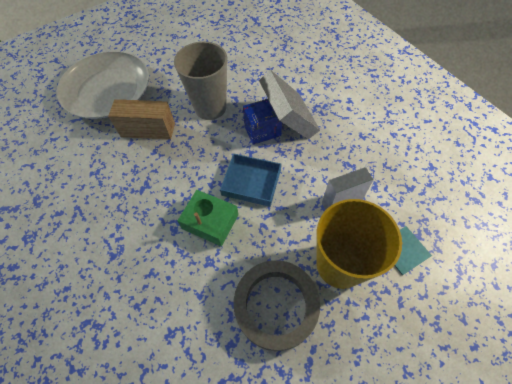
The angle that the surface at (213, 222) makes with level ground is 0°.
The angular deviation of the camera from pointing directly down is 29°.
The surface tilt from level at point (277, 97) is 37°.
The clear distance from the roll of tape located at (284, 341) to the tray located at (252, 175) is 8.9 centimeters.
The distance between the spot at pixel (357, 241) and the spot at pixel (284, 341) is 15.9 centimeters.
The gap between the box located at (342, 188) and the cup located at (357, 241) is 3.4 centimeters.
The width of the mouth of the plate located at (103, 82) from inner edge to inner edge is 16.1 centimeters.
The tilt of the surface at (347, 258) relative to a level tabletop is 0°.
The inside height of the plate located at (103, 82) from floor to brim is 1.8 centimeters.
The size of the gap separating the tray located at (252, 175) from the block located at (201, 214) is 1.8 centimeters.
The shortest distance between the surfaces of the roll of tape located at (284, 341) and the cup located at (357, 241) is 1.5 centimeters.
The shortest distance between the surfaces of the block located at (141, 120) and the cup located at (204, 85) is 3.4 centimeters.
